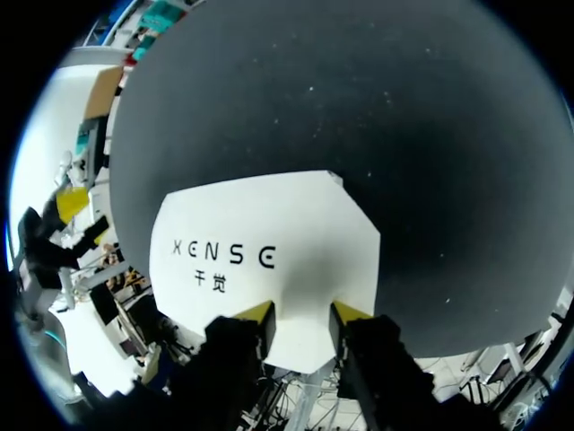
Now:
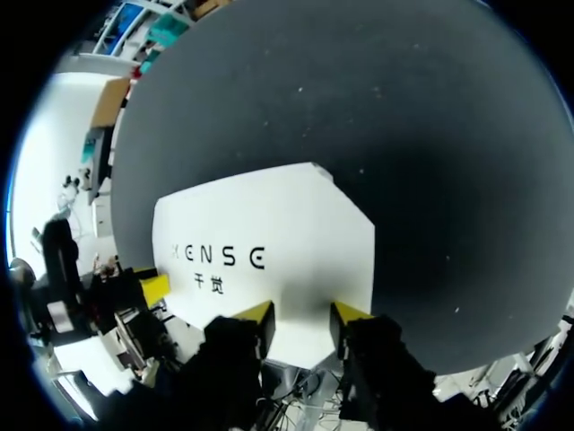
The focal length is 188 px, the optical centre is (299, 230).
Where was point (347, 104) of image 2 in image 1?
[358, 107]
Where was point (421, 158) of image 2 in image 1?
[425, 165]
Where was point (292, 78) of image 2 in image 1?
[302, 74]
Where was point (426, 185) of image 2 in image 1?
[427, 191]
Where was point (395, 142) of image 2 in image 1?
[402, 148]
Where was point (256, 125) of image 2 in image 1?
[264, 121]
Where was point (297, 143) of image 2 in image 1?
[307, 143]
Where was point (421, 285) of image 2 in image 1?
[418, 278]
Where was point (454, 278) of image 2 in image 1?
[446, 274]
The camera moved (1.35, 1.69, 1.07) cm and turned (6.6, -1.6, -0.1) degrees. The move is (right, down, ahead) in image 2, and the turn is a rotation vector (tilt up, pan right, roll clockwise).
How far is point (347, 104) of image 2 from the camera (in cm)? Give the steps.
Same point in image 1: (358, 107)
Lens distortion: too large to triangulate
Depth by eye ≈ 13.1 cm
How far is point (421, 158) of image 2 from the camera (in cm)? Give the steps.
Same point in image 1: (425, 165)
Lens distortion: too large to triangulate
Depth by eye ≈ 11.7 cm
